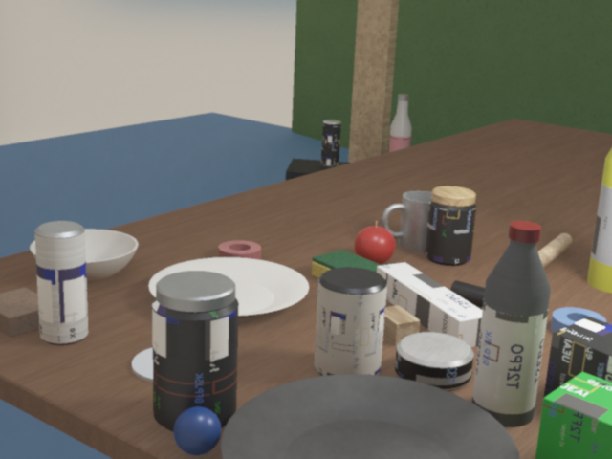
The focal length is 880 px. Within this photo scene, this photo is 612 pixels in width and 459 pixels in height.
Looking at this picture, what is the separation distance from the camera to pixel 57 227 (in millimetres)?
987

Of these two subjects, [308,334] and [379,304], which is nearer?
[379,304]

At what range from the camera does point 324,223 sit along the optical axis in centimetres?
149.9

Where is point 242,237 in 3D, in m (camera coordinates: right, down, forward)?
(-0.101, 0.013, 1.405)

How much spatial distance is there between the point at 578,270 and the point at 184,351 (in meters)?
0.745

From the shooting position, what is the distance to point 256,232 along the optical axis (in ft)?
4.698

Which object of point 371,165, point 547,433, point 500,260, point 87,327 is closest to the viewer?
point 547,433

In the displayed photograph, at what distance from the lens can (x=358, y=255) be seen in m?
1.300

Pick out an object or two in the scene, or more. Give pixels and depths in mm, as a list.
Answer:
- box (10,312): 1029 mm
- jar (450,226): 1294 mm
- can (61,282): 980 mm

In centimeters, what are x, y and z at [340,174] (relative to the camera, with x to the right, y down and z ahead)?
(7.3, -11.5, 183.3)

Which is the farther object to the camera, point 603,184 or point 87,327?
point 603,184

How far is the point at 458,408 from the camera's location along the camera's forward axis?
86.0cm

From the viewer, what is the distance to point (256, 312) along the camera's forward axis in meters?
1.099

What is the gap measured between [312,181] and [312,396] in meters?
0.926

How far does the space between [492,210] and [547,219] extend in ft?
0.332

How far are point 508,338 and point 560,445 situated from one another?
0.372 ft

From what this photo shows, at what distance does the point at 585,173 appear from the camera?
1948 mm

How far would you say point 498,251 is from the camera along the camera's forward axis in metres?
1.397
